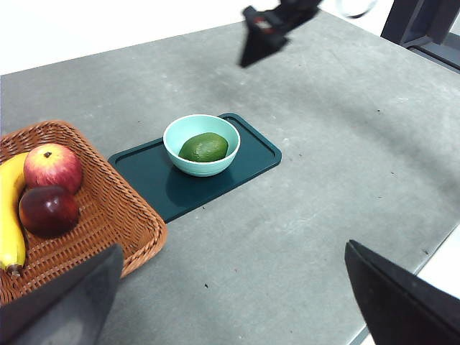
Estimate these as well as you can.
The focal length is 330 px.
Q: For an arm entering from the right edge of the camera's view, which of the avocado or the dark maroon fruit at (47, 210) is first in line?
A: The avocado
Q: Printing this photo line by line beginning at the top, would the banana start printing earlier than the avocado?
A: No
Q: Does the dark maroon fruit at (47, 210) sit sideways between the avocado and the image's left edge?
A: Yes
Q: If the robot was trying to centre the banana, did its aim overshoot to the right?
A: Yes
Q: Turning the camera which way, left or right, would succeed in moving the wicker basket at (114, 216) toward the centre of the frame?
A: Left
